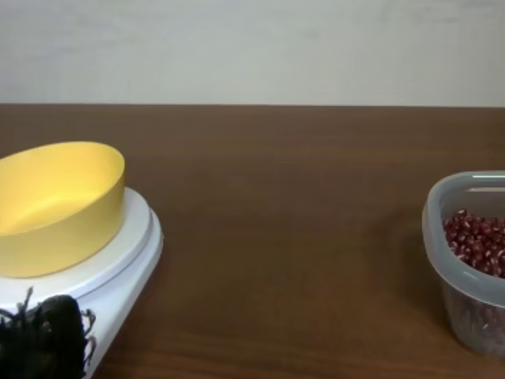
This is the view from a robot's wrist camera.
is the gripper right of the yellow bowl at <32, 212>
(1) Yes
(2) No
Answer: 1
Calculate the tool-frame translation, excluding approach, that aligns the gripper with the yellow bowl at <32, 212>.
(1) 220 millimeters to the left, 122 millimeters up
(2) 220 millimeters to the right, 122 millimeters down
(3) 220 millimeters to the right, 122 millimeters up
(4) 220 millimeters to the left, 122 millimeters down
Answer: 4
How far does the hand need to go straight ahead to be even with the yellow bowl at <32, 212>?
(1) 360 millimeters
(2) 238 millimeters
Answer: 2
